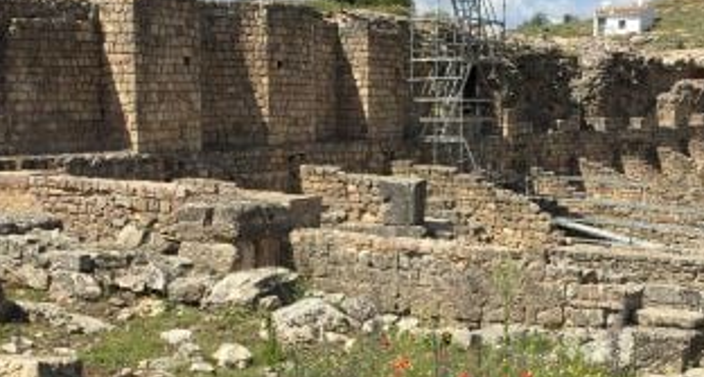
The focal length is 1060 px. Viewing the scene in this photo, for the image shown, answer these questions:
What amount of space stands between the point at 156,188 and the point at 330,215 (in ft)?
14.1

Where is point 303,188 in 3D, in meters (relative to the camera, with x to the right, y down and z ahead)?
(-0.76, 0.00, 16.80)

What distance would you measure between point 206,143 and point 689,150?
16.2m

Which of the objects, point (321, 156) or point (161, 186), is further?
point (321, 156)

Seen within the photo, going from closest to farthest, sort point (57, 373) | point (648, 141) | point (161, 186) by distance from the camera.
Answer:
point (57, 373) < point (161, 186) < point (648, 141)

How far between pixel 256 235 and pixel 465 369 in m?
3.87

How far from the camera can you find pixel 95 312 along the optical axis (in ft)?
28.5

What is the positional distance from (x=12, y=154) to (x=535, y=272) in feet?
24.4

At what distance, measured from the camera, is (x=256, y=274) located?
918 centimetres

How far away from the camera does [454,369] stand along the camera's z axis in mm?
6960

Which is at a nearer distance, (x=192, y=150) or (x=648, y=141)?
(x=192, y=150)

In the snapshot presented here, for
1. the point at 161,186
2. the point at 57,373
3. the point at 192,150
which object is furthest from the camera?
the point at 192,150

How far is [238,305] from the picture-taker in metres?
8.84

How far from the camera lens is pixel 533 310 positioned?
9724mm

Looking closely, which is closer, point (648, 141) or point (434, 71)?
point (434, 71)

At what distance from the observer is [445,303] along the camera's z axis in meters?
9.86

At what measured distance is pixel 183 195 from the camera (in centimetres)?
1080

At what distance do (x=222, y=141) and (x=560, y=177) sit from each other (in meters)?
8.04

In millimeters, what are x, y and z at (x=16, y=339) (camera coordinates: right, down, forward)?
(-2354, 1062, 7545)

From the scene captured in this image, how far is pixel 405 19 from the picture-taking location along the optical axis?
21.2m

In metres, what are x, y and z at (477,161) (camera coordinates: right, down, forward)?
(2.52, -0.55, 21.26)

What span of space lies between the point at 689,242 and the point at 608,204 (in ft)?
6.55

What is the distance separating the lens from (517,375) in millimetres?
6956
